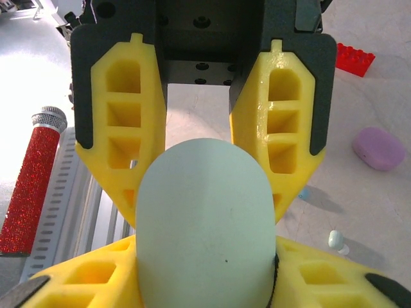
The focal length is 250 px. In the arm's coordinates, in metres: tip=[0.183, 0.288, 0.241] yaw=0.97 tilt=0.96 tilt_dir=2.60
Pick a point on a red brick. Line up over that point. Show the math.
Red brick: pixel (352, 59)
Going straight down, the gripper lands at: (206, 250)
Gap right in the picture: about 0.219 m
Gap up in the picture: about 0.305 m
Picture right, in the arm's axes = (cos(yaw), sin(yaw)) = (cos(0.97), sin(0.97)) = (0.565, 0.825)
Picture up, in the arm's axes = (-sin(yaw), cos(yaw)) = (-0.825, 0.565)
Move = gap right * picture right + gap up * picture up = 0.219 * (0.565, 0.825) + 0.305 * (-0.825, 0.565) = (-0.128, 0.353) m
Target = tip + move = (0.183, 0.288) + (-0.128, 0.353) = (0.055, 0.641) m
Length of the move = sqrt((-0.128)^2 + 0.353^2) = 0.375 m
Lined up already (within 0.02 m)? 0.375 >= 0.02, so no
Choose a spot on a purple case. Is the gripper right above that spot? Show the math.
Purple case: pixel (379, 147)
Going straight down, the gripper lands at: (206, 250)
Gap right in the picture: about 0.206 m
Gap up in the picture: about 0.144 m
Picture right, in the arm's axes = (cos(yaw), sin(yaw)) = (cos(0.97), sin(0.97)) = (0.565, 0.825)
Picture up, in the arm's axes = (-sin(yaw), cos(yaw)) = (-0.825, 0.565)
Move = gap right * picture right + gap up * picture up = 0.206 * (0.565, 0.825) + 0.144 * (-0.825, 0.565) = (-0.002, 0.251) m
Target = tip + move = (0.183, 0.288) + (-0.002, 0.251) = (0.181, 0.539) m
Length of the move = sqrt((-0.002)^2 + 0.251^2) = 0.251 m
Lined up (within 0.02 m)? 0.251 >= 0.02, so no
